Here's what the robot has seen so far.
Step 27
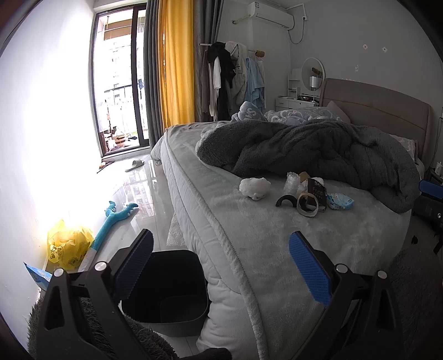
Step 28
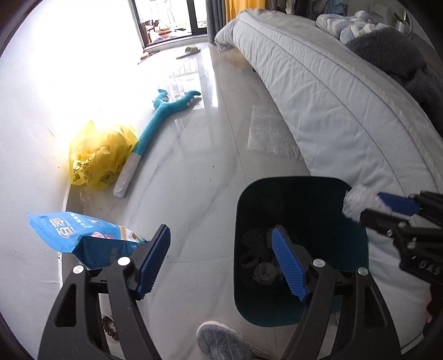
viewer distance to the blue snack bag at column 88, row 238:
0.25 m
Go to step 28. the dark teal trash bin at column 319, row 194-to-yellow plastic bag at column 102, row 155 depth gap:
0.23 m
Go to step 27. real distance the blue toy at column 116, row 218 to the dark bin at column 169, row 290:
0.66 m
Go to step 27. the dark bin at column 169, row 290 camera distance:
0.53 m
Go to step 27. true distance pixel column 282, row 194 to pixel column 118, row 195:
1.30 m
